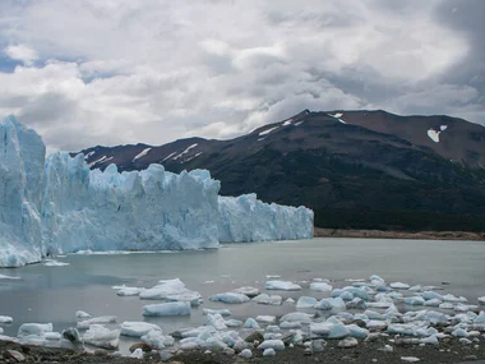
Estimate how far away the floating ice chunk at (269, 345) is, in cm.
817.2
